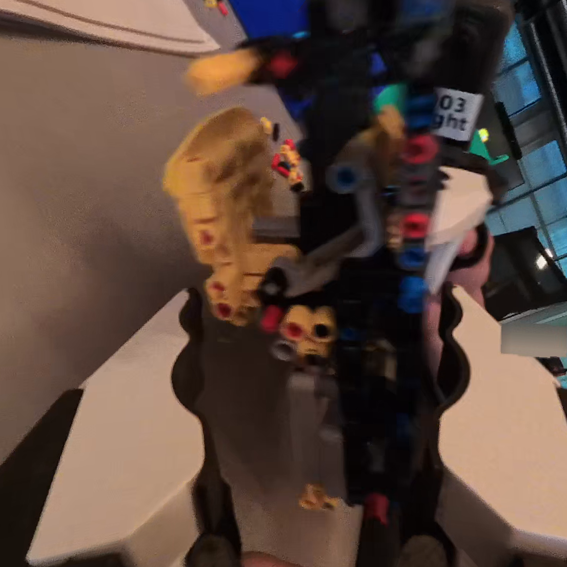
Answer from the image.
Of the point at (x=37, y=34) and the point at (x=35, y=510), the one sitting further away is the point at (x=37, y=34).
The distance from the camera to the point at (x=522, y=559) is 53mm.
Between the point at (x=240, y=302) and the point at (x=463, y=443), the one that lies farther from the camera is the point at (x=240, y=302).
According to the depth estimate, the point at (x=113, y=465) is 72mm from the camera.
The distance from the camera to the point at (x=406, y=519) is 211mm.
